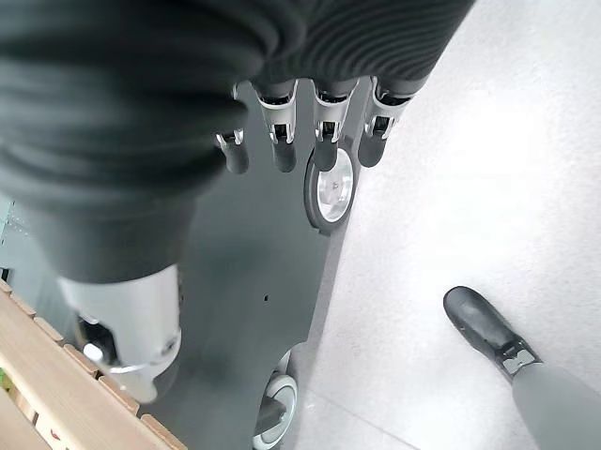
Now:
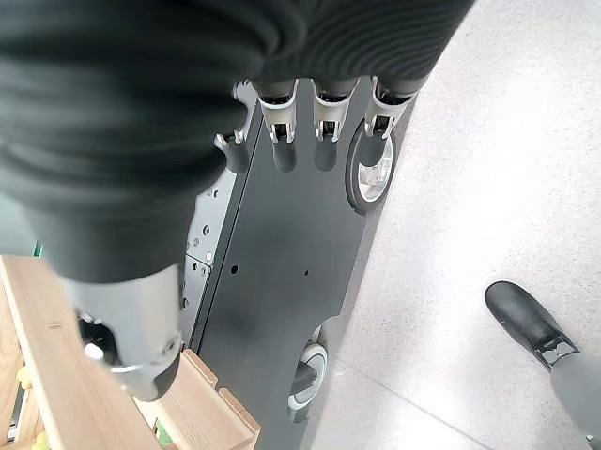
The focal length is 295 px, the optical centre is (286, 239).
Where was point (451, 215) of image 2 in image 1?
[411, 232]
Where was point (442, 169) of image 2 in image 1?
[400, 187]
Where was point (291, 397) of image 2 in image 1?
[257, 437]
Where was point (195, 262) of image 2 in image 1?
hidden
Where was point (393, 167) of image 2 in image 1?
[354, 187]
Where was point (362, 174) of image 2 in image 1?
[321, 195]
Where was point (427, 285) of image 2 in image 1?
[393, 304]
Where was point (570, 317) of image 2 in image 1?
[532, 329]
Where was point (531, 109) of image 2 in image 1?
[477, 129]
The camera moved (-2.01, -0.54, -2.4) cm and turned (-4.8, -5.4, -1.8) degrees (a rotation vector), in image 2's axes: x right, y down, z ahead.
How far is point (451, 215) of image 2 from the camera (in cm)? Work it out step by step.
Same point in image 1: (411, 232)
Lens distortion: small
With the camera's turn undone = (411, 232) rotated by (4.8, 5.4, 1.8) degrees = (447, 211)
Disparity in x = 447 - 451 = -4 px, too small to triangulate
Depth: about 56.2 cm
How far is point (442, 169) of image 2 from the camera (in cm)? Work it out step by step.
Same point in image 1: (400, 187)
Lens distortion: small
With the camera's turn undone = (400, 187) rotated by (4.8, 5.4, 1.8) degrees = (438, 163)
Disparity in y = 163 - 169 = -6 px, too small to triangulate
Depth: about 57.4 cm
